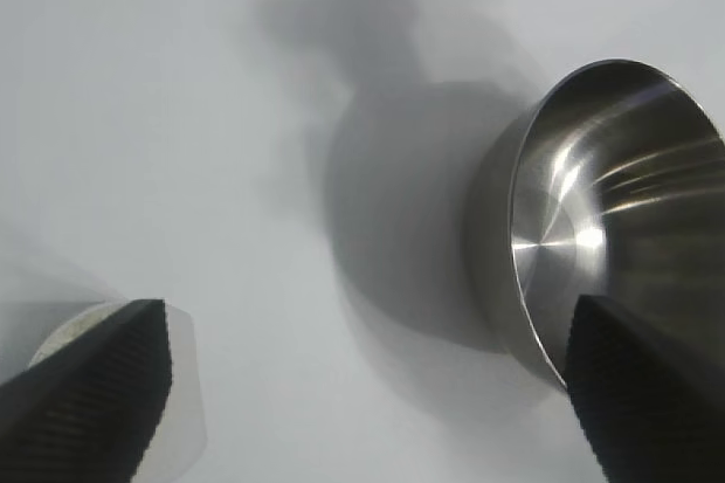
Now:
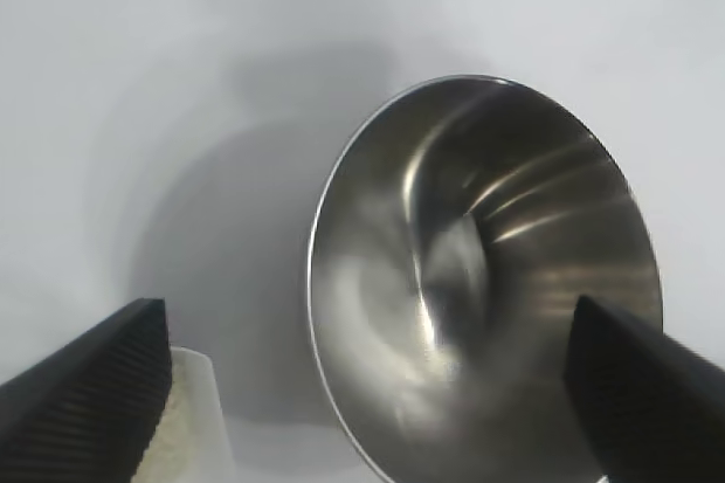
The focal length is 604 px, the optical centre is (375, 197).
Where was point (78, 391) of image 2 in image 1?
on the gripper
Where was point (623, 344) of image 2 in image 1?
on the gripper
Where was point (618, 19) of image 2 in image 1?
[631, 25]
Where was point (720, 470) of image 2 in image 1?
on the gripper
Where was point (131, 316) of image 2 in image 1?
on the gripper
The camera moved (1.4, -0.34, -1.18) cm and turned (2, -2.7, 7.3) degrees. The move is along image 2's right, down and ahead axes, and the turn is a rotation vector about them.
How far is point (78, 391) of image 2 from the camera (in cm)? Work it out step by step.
Match in image 1: it moves with the camera, so can't triangulate
Estimated depth: about 8.8 cm
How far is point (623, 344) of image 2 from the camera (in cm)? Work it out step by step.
Match in image 1: it moves with the camera, so can't triangulate
Estimated depth: about 10.0 cm
